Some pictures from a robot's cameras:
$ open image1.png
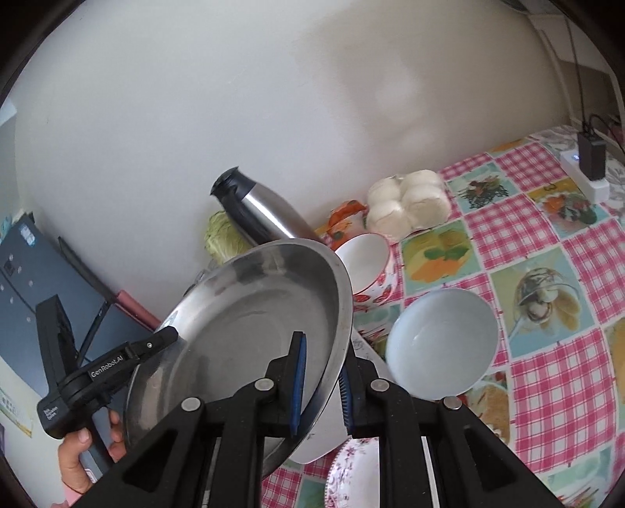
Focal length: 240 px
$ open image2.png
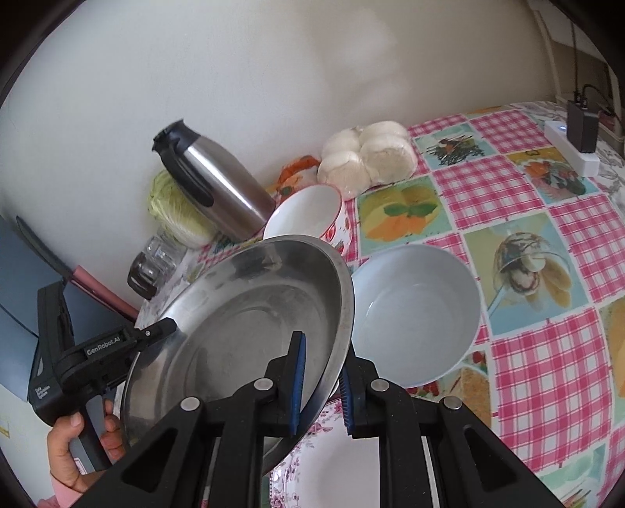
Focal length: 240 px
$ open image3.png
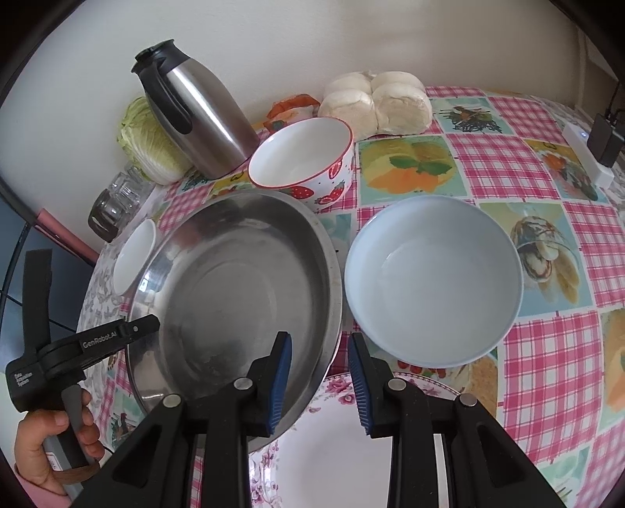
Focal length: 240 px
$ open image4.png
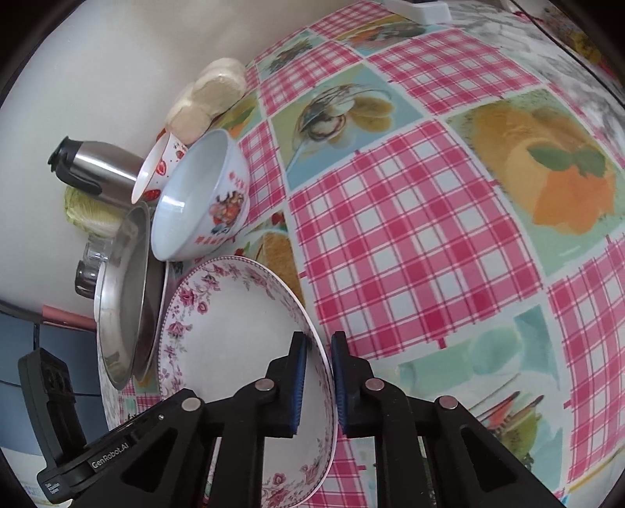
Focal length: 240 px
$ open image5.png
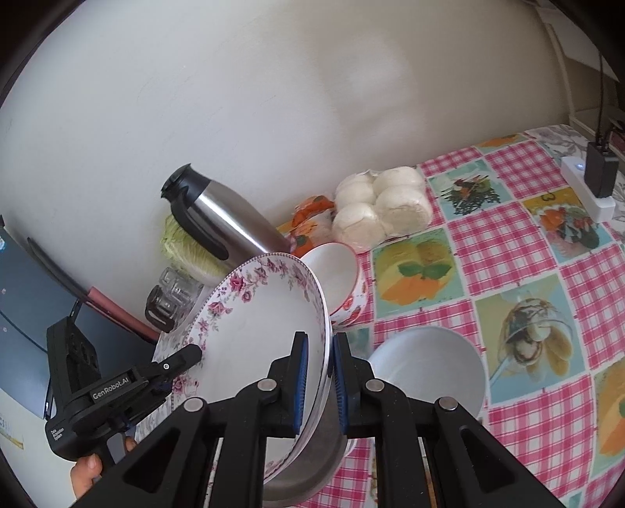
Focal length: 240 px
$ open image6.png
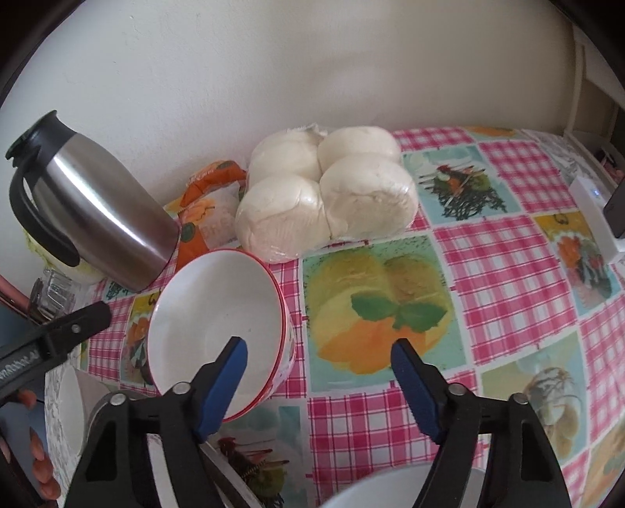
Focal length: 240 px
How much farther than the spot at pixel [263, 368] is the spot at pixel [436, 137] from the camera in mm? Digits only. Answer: 85
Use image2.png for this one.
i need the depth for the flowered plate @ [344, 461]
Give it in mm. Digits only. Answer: 158
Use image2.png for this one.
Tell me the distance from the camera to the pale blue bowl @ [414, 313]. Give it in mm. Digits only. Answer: 183
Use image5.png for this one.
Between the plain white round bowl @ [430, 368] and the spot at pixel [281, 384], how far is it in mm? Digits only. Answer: 165
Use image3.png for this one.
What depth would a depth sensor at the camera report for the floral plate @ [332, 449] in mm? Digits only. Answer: 142
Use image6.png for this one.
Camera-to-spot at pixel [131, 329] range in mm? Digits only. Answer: 232
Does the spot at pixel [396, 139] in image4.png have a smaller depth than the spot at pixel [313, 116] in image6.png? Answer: Yes.
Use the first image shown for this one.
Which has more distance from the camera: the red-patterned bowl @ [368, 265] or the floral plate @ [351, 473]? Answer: red-patterned bowl
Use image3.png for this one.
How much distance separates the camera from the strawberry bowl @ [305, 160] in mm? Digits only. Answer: 264
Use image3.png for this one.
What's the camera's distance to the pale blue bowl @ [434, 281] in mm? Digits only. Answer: 152
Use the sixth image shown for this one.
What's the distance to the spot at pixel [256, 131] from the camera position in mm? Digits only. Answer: 300
